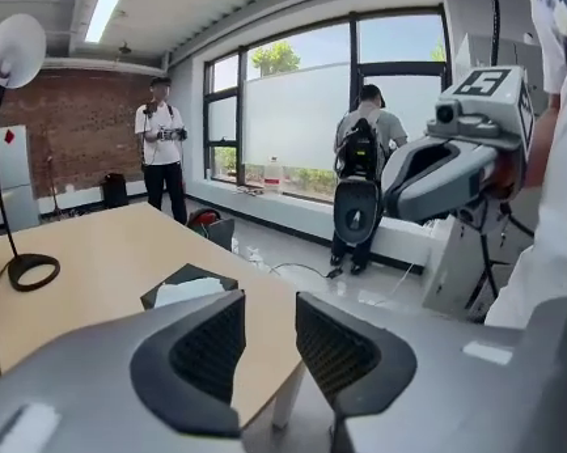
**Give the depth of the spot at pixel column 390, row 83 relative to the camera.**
About 1.524 metres.

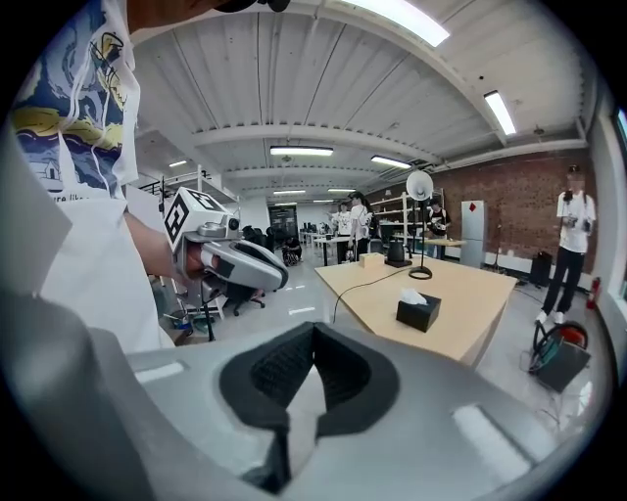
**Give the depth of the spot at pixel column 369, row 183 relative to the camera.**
About 5.331 metres.

